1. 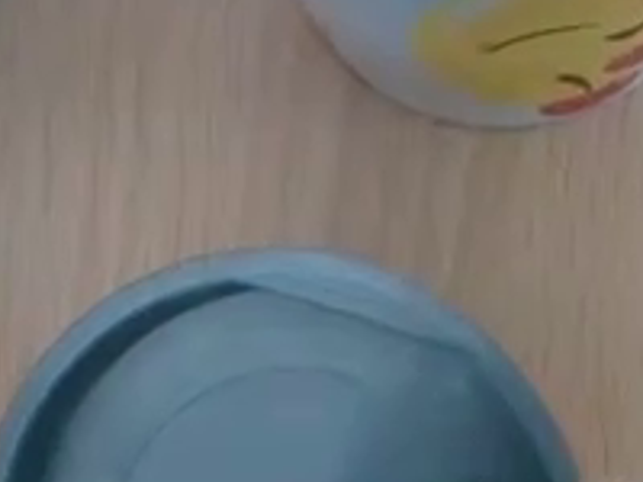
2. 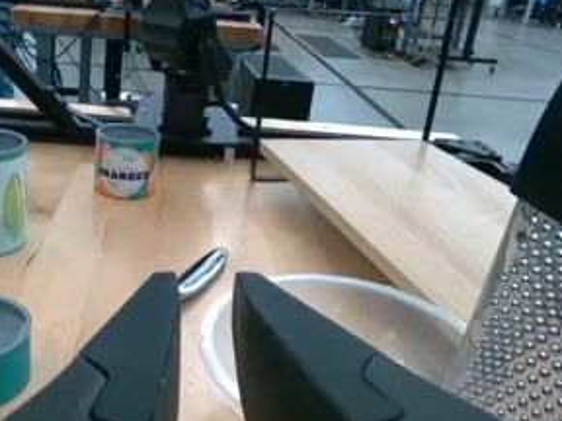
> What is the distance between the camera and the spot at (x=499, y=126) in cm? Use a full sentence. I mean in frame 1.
In camera coordinates, the spot at (x=499, y=126) has a depth of 13.5 cm.
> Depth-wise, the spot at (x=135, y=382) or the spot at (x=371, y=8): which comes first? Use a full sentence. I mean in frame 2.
Comparing the spot at (x=135, y=382) with the spot at (x=371, y=8), the nearer to the camera is the spot at (x=135, y=382).
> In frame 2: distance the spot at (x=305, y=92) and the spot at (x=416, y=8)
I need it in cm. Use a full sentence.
A string stretched from the spot at (x=305, y=92) to the spot at (x=416, y=8) would measure 249.8 cm.
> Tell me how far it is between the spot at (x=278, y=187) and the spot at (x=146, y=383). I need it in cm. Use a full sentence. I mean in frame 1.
As the crow flies, the spot at (x=278, y=187) to the spot at (x=146, y=383) is 3.4 cm.
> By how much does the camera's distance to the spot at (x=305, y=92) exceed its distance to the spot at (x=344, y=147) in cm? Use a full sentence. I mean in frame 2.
How much farther the spot at (x=305, y=92) is than the spot at (x=344, y=147) from the camera: 122.1 cm.
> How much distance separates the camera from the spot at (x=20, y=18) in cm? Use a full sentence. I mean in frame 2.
Looking through the camera, the spot at (x=20, y=18) is about 173.0 cm away.
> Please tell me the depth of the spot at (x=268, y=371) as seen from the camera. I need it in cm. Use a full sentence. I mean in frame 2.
Measured from the camera, the spot at (x=268, y=371) is 8.6 cm away.
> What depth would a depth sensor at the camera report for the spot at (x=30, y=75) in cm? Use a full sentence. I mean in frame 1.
The z-distance from the camera to the spot at (x=30, y=75) is 15.2 cm.
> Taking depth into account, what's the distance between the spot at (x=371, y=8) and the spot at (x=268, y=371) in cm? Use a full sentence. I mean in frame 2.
The Euclidean distance from the spot at (x=371, y=8) to the spot at (x=268, y=371) measures 438.7 cm.
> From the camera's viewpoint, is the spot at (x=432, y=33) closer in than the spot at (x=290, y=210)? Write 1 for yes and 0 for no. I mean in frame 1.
1
